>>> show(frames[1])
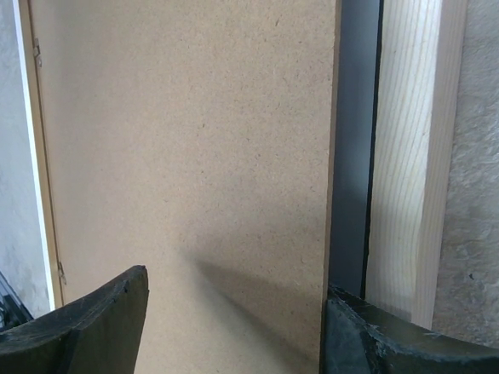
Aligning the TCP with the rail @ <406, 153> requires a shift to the right.
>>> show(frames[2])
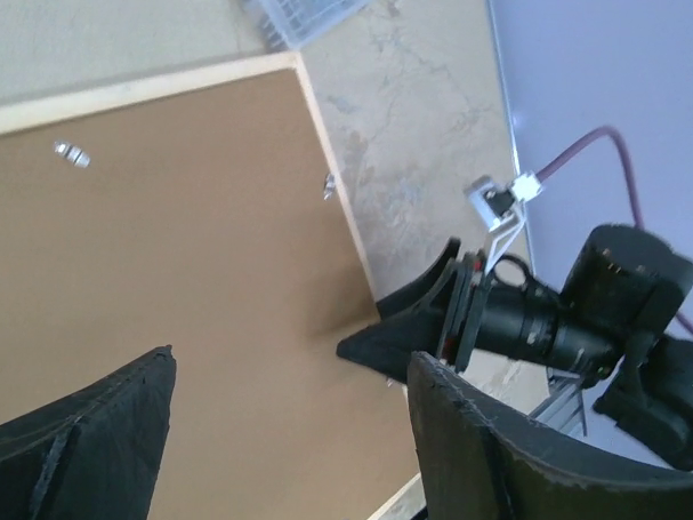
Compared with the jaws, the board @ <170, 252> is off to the left.
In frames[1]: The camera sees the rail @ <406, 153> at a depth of 11.4 centimeters.
